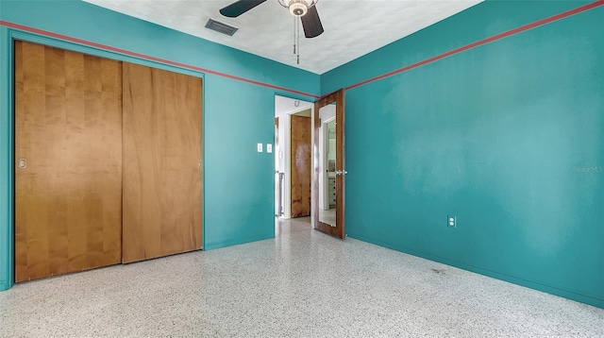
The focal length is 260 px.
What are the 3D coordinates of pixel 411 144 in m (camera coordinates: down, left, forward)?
(-0.30, -1.39, 3.34)

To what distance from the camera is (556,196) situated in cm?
226

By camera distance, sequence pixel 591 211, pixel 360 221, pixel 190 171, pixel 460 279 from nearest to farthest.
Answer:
pixel 591 211 → pixel 460 279 → pixel 190 171 → pixel 360 221

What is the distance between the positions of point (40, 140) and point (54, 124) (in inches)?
7.4

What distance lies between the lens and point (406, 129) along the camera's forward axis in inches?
134

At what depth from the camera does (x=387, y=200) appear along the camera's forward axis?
362cm

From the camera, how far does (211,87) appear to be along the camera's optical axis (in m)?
3.50

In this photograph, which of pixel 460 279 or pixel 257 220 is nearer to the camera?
pixel 460 279

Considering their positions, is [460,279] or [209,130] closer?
[460,279]

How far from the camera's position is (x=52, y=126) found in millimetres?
2545

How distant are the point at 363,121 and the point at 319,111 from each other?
87cm

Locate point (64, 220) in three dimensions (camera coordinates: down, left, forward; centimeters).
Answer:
(51, 234, 261)

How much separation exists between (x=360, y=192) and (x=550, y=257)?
7.16 ft

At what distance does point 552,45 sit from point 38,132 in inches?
185

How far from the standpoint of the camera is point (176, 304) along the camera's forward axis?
2.07 m

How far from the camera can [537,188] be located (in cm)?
235

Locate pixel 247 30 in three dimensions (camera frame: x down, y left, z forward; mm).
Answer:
(-1663, 653, 3182)

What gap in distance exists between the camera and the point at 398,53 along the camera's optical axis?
3.44 m

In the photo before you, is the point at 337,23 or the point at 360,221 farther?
the point at 360,221

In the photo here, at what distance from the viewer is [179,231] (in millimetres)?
3273

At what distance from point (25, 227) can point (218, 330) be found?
2.17 meters

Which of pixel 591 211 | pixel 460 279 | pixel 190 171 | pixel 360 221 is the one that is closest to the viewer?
pixel 591 211

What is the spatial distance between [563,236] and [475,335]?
1313 millimetres
